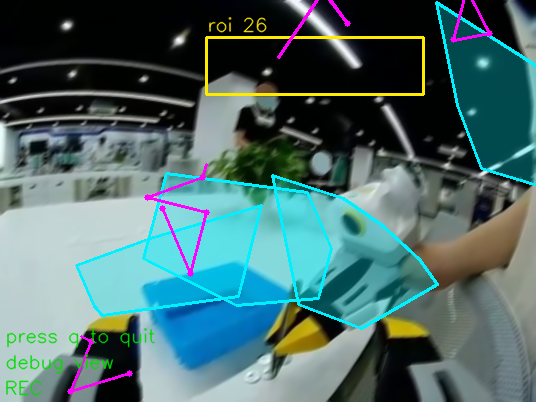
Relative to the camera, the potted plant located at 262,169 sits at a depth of 77 centimeters.
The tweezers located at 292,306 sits 17 centimeters from the camera.
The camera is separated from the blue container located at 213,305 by 29 centimeters.
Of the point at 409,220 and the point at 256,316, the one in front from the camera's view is the point at 409,220.
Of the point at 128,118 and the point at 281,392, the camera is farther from the point at 128,118.
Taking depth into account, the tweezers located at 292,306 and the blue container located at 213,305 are 17 centimeters apart.
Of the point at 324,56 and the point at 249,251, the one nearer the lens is the point at 249,251.
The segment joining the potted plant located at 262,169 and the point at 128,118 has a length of 537 centimeters.
